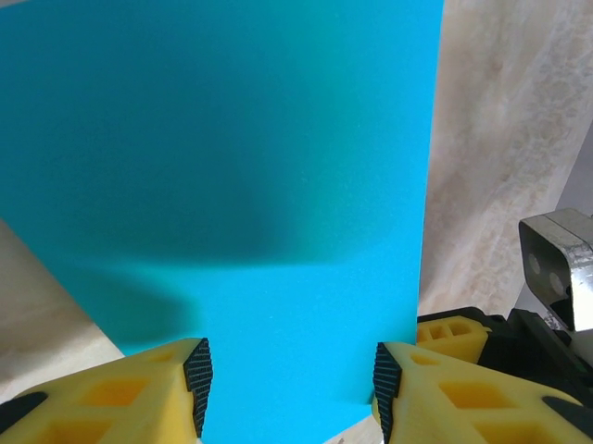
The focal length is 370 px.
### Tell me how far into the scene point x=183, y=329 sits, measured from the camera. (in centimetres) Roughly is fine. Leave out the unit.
11

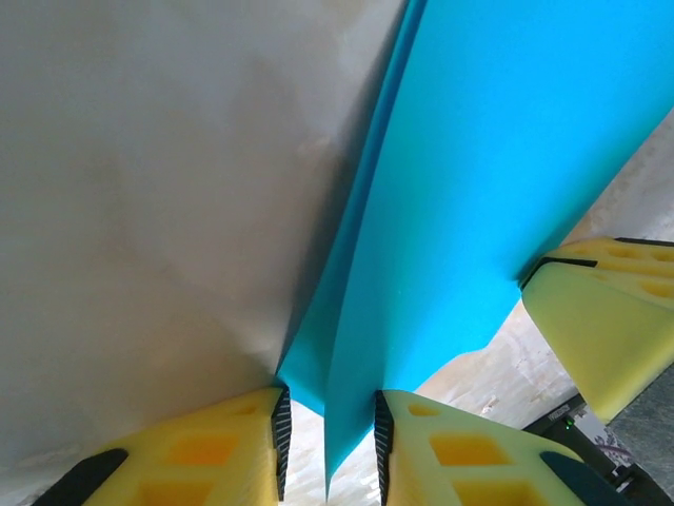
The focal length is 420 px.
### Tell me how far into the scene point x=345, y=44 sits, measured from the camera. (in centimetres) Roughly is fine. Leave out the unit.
5

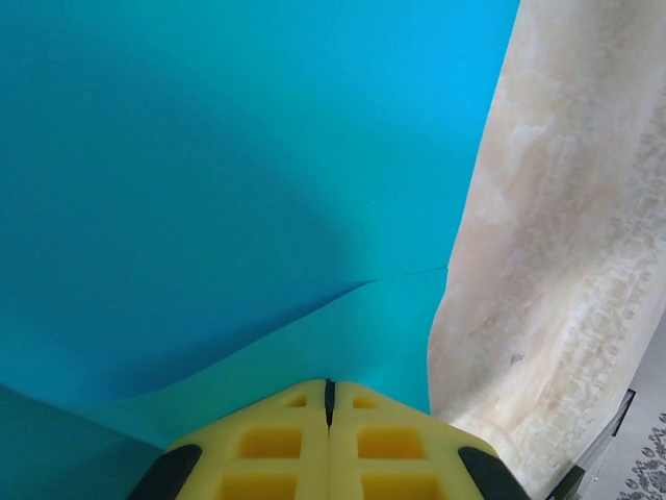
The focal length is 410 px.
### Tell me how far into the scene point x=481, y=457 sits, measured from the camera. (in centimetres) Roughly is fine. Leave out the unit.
6

